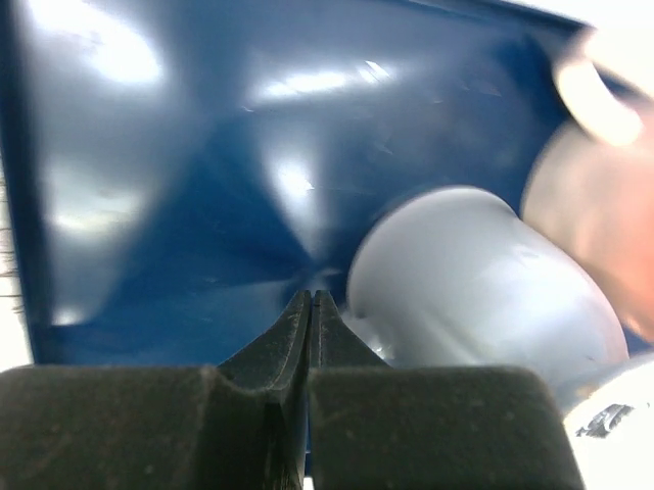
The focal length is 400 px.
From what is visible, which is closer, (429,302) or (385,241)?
(429,302)

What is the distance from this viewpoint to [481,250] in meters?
0.136

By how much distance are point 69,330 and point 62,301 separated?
0.041 feet

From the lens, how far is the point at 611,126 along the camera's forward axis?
5.43 inches

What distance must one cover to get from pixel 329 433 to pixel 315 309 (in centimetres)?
9.0

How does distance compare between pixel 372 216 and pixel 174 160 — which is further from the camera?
pixel 372 216

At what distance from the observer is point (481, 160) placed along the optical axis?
0.161 meters

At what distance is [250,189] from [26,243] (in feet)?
0.241

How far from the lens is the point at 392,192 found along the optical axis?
0.513 ft

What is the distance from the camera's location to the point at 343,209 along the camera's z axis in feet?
0.505

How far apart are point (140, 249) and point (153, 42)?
0.219 feet

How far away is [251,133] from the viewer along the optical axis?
133 mm

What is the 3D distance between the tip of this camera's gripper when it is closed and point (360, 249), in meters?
0.030

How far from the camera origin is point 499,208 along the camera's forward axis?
0.525 ft

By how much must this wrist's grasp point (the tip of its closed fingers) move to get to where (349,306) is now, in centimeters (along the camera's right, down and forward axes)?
(1.5, 0.5, 1.9)

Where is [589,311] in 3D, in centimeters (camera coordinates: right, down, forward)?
(7.8, 1.9, 11.9)

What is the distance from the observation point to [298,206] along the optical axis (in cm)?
14.9

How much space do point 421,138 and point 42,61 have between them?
0.121 metres

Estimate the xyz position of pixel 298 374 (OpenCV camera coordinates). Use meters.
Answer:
(-0.006, 0.024, 0.075)

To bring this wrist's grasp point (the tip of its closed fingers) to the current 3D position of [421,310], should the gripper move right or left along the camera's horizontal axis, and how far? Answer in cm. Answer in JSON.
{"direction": "right", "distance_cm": 3.7}

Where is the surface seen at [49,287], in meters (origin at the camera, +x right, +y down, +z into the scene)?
(-0.096, 0.014, 0.136)

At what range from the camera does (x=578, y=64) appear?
0.137 meters

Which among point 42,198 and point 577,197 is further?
point 577,197

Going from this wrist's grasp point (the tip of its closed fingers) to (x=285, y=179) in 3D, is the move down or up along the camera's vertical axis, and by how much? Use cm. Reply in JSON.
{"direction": "up", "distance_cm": 4.4}

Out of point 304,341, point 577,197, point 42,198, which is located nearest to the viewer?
point 304,341

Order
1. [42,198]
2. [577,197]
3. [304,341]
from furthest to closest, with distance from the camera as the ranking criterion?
1. [577,197]
2. [42,198]
3. [304,341]

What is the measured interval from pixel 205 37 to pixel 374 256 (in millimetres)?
93
